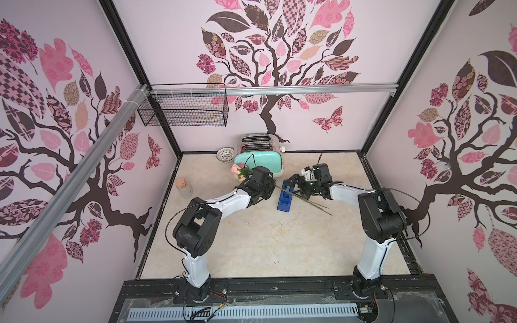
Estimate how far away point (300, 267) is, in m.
0.816
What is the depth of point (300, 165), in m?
1.166
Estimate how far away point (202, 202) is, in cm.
52.4
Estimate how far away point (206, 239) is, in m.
0.502
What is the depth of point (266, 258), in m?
0.833
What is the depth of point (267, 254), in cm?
84.8
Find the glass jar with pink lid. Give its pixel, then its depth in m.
(185, 190), 0.985 m
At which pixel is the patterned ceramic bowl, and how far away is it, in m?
(225, 154), 1.192 m
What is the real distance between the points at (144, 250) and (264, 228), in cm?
56.8
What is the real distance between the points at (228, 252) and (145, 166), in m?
0.567
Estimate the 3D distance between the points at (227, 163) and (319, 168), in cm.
55.1
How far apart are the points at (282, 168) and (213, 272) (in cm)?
60.0
